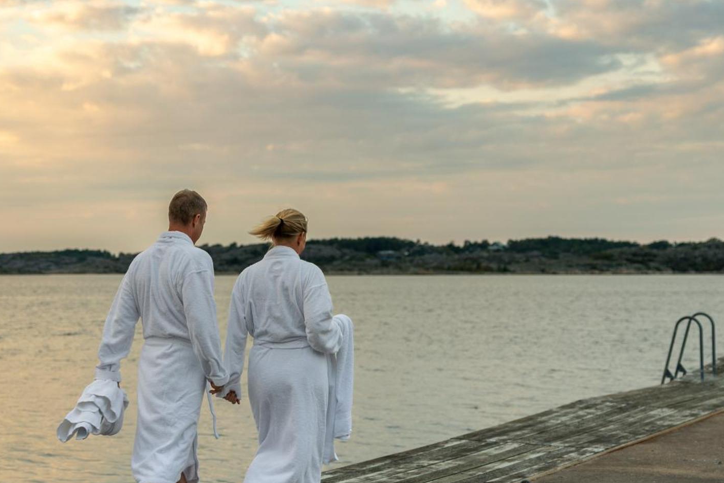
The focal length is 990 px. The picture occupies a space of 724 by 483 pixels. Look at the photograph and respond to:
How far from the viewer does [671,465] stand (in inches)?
315

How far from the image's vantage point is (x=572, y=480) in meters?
7.37

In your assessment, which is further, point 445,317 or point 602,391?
point 445,317

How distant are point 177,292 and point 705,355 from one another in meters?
28.4

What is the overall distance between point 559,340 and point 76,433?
125 ft

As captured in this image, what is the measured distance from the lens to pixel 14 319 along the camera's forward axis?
63287mm

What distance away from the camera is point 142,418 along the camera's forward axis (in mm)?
5187

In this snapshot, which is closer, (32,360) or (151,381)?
(151,381)

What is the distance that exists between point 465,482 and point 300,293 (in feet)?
9.18

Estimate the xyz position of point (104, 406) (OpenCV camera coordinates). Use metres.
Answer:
(-1.36, 0.87, 5.16)

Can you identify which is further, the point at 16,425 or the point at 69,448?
the point at 16,425

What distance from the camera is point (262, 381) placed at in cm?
537

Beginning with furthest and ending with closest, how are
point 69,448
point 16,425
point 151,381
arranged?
point 16,425
point 69,448
point 151,381

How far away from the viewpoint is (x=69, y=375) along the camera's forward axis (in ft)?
93.8

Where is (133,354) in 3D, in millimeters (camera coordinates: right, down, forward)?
(-8566, 4236, 36815)

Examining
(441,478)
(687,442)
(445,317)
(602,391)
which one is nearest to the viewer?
(441,478)

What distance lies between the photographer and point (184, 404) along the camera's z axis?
204 inches

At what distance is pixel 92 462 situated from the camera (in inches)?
559

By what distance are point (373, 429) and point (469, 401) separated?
451cm

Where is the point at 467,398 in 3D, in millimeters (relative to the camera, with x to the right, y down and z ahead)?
(2366, 3507, 22134)

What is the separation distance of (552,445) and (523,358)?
24.0 m

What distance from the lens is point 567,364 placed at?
1213 inches

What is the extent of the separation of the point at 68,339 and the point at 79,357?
33.5ft
